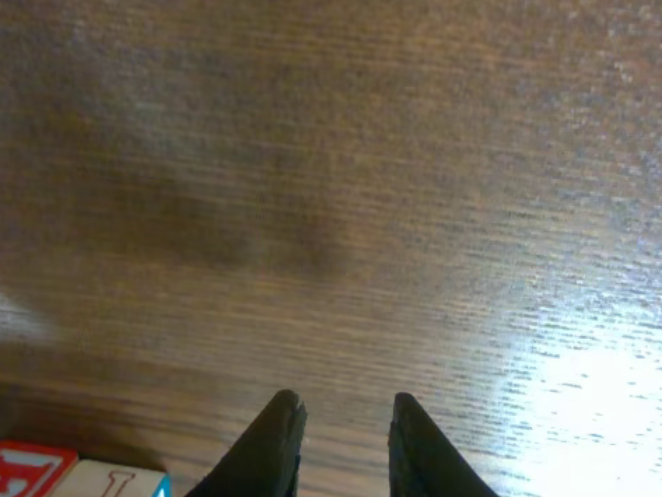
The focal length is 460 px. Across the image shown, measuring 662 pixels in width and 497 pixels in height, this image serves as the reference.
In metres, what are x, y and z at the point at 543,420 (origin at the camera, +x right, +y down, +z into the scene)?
(0.060, 0.049, 0.126)

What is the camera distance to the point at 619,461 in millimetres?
127

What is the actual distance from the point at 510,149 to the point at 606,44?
1.12 inches

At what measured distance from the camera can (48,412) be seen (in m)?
0.15

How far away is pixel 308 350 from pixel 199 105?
0.234ft

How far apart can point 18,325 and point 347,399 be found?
10.4 cm

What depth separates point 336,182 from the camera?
4.45 inches

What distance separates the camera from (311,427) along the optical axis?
0.14 m

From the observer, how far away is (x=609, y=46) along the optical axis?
9.5 centimetres

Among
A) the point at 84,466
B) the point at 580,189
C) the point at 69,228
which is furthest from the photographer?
the point at 84,466

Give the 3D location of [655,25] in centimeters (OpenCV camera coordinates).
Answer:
(6.8, -4.7, 9.2)

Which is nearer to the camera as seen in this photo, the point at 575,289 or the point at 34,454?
the point at 575,289

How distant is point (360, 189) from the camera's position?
113 millimetres

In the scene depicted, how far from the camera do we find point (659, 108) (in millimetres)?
97

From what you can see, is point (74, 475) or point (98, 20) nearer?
point (98, 20)

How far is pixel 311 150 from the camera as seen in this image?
11.1 cm

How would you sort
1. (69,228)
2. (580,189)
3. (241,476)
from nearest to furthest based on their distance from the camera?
1. (241,476)
2. (580,189)
3. (69,228)

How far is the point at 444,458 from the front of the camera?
65mm

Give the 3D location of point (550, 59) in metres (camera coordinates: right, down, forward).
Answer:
(0.048, -0.041, 0.097)

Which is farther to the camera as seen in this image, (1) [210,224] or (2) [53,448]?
(2) [53,448]

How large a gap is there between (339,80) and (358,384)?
83 millimetres

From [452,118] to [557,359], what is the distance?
0.229ft

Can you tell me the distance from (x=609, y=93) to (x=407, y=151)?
46 mm
